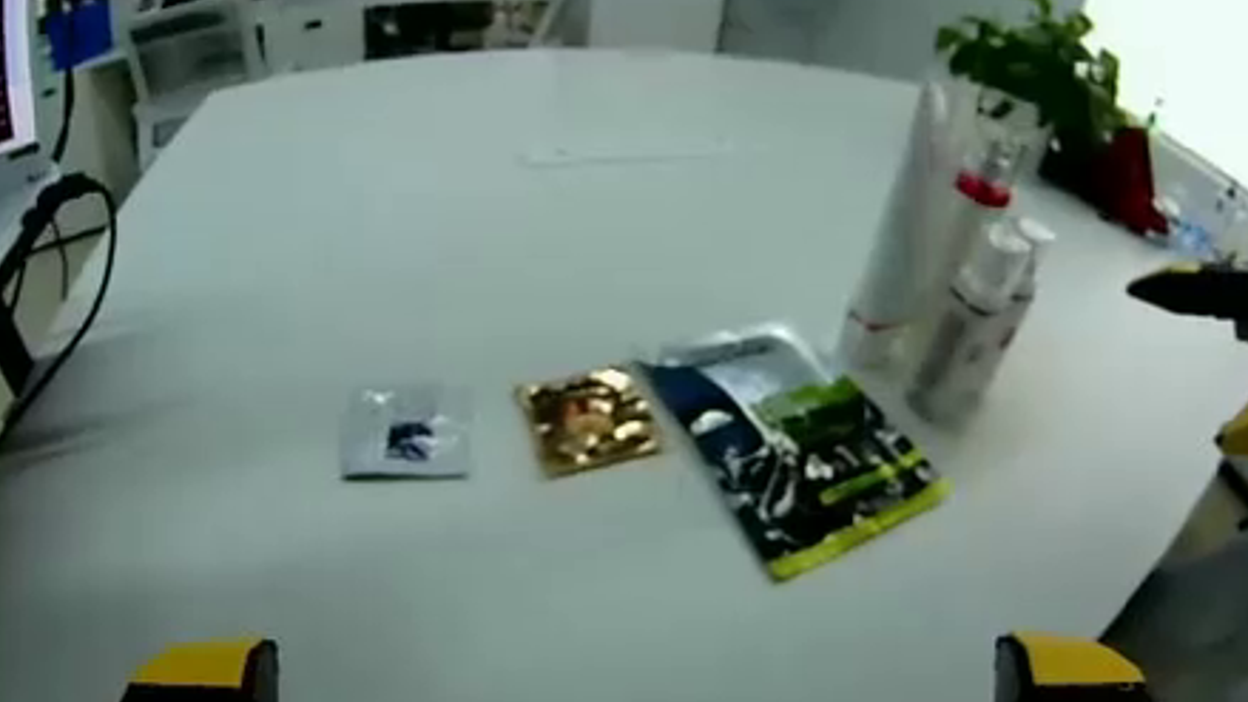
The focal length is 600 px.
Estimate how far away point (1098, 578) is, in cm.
25.1
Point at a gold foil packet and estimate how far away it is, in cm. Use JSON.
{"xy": [589, 419], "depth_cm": 31.0}
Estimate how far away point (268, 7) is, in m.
1.879
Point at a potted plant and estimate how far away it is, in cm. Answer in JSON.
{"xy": [1039, 61], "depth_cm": 75.3}
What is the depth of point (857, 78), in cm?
126.8
